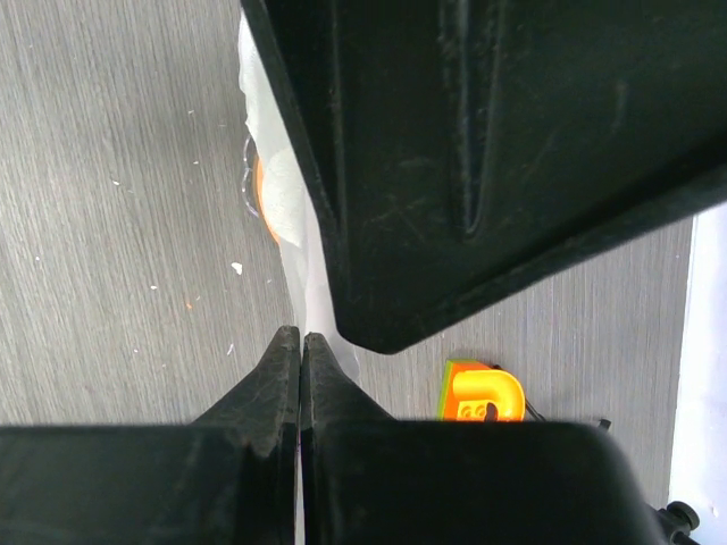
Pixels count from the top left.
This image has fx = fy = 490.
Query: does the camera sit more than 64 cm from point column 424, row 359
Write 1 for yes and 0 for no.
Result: 0
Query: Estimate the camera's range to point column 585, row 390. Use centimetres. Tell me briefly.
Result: Point column 585, row 390 sits 56.5 cm from the camera.
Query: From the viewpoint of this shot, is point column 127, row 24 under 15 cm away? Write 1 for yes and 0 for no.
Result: 0
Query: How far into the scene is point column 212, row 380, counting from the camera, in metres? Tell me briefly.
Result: The depth of point column 212, row 380 is 0.377 m.
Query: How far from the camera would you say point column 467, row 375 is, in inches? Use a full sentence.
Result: Seen from the camera, point column 467, row 375 lies at a depth of 18.1 in.
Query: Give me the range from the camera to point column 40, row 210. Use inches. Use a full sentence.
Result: From the lens, point column 40, row 210 is about 11.9 in away.
